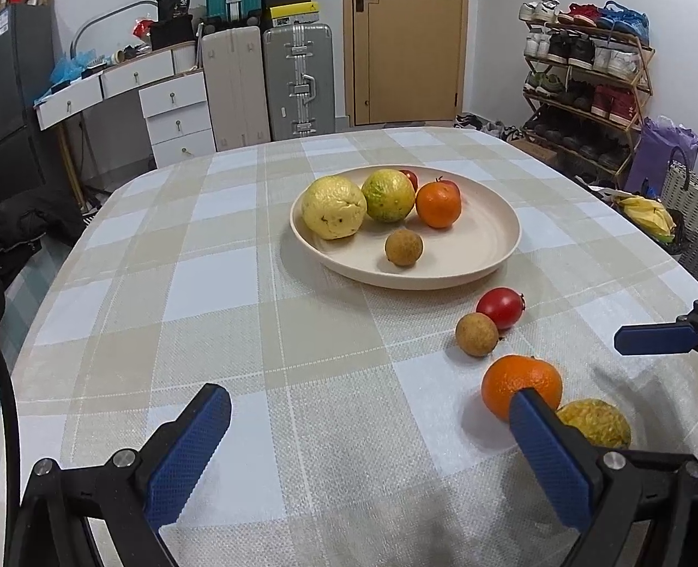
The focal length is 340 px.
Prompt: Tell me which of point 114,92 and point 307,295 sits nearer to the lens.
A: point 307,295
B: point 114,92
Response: A

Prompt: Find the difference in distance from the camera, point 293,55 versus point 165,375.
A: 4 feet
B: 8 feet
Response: A

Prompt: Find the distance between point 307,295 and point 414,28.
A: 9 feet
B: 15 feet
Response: A

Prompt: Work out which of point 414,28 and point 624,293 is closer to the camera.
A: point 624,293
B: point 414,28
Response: A

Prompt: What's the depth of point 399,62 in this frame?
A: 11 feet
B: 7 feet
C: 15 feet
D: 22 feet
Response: B

